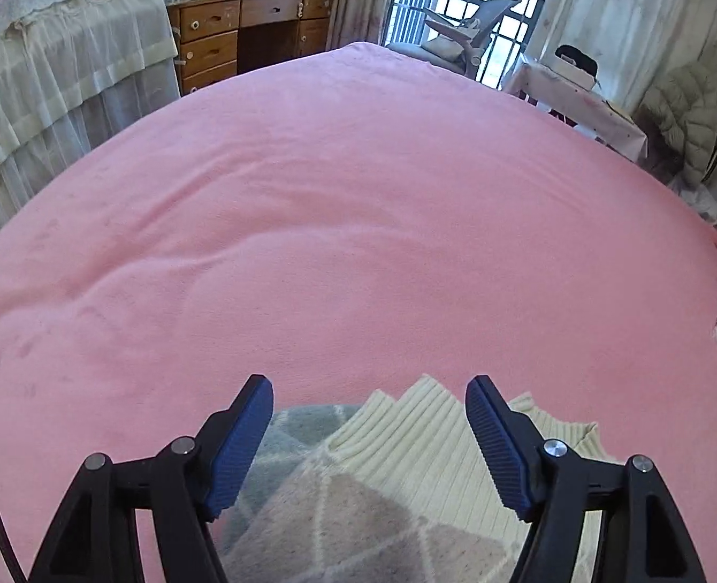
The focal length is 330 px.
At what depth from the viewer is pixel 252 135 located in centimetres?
42.6

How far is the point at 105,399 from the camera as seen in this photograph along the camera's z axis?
0.642 ft

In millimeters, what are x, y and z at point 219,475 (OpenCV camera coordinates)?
(-35, 45, 67)

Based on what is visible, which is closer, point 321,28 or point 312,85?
point 312,85

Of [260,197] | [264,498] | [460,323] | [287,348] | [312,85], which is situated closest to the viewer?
[264,498]

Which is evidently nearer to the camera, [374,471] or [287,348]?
[374,471]

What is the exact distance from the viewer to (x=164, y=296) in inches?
10.41

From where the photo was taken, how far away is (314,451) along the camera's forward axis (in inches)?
8.16

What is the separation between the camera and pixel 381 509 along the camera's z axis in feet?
0.62

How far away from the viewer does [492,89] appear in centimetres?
90.6

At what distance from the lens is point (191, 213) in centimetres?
32.6

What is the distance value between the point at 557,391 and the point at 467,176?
1.105 ft

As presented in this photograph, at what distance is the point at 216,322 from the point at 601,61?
2209mm

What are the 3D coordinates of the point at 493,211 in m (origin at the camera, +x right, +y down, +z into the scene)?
(0.186, -0.112, 0.422)

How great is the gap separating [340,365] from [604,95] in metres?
1.89

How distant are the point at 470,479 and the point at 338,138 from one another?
0.46m

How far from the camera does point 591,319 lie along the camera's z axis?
33.7 centimetres

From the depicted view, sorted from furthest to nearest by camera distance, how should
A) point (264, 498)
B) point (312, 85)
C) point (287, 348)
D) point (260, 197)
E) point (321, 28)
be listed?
1. point (321, 28)
2. point (312, 85)
3. point (260, 197)
4. point (287, 348)
5. point (264, 498)

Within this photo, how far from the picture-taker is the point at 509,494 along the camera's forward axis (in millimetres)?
68

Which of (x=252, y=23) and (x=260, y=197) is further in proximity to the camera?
(x=252, y=23)

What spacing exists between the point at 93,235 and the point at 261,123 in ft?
0.99

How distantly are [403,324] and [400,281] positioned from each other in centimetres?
4.8

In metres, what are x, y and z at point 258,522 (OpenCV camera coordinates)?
(-0.066, 0.148, 0.167)
